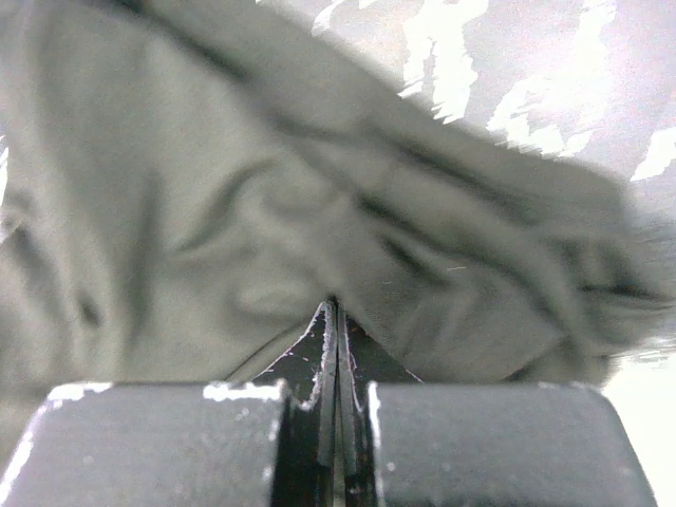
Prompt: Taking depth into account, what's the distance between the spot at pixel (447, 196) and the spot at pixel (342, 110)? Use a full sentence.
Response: The spot at pixel (342, 110) lies at a distance from the spot at pixel (447, 196) of about 5.0 centimetres.

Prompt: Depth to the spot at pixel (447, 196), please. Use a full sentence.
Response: In this image, the depth of the spot at pixel (447, 196) is roughly 14.4 centimetres.

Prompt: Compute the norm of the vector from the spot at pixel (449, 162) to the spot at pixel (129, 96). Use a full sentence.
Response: Measured point to point, the spot at pixel (449, 162) and the spot at pixel (129, 96) are 12.5 centimetres apart.

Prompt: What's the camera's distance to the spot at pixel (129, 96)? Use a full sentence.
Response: The z-distance from the camera to the spot at pixel (129, 96) is 15.9 centimetres.

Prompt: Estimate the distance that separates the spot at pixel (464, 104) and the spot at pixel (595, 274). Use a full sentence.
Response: The distance of the spot at pixel (464, 104) from the spot at pixel (595, 274) is about 7.3 centimetres.

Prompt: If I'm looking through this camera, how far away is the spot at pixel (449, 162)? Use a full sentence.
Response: Along the camera's viewing axis, the spot at pixel (449, 162) is 14.6 centimetres out.

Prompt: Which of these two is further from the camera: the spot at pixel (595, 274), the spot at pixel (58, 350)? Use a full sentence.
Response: Depth comparison of the spot at pixel (595, 274) and the spot at pixel (58, 350): the farther is the spot at pixel (58, 350).

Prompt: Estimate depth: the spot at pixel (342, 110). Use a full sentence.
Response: The spot at pixel (342, 110) sits 15.3 centimetres from the camera.

